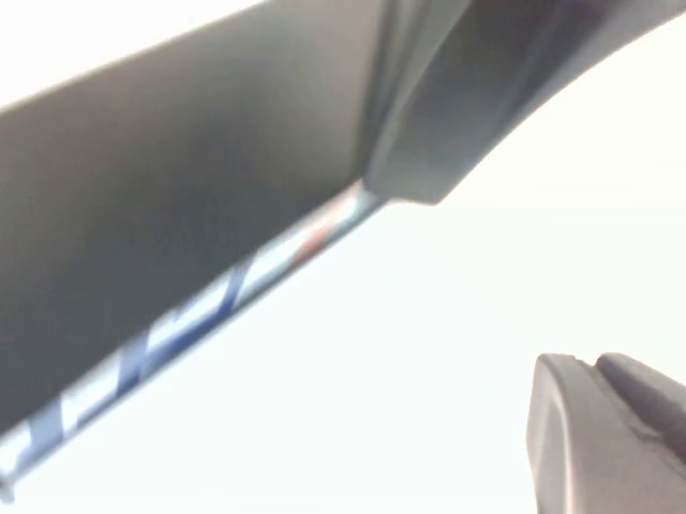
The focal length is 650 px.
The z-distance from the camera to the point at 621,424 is 80mm.
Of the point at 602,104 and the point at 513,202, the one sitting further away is the point at 602,104.
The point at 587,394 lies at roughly 90mm from the camera.
